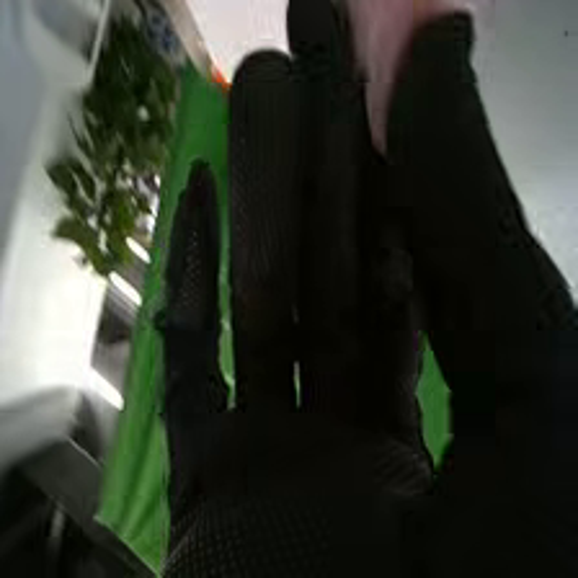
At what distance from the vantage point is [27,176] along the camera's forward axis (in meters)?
2.032

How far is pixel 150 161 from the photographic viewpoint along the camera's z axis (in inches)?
89.46

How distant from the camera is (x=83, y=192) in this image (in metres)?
2.285

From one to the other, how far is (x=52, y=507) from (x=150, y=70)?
2213 millimetres

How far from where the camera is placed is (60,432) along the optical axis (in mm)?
2951

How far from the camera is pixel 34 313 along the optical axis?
7.751ft

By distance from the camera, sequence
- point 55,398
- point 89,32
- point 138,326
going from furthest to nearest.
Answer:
point 55,398 → point 89,32 → point 138,326

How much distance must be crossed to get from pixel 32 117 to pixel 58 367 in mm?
1384

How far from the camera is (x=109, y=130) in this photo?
7.273 ft

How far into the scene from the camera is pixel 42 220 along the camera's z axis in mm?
2211

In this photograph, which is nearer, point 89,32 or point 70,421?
point 89,32

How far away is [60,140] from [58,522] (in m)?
1.769

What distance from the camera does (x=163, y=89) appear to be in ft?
7.341

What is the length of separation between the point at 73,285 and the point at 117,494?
1975 mm

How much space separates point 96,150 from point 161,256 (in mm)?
1531

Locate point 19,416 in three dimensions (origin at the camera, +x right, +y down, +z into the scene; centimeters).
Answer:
(-235.2, 63.1, 249.9)

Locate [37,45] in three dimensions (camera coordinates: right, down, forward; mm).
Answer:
(-1688, -904, 1922)

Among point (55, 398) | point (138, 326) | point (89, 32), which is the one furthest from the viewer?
point (55, 398)

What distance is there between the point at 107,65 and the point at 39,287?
115.5 centimetres

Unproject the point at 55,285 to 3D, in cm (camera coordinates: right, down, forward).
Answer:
(-201.9, -0.9, 246.8)

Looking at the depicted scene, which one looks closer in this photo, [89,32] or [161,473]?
[161,473]

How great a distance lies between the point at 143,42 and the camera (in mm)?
2206
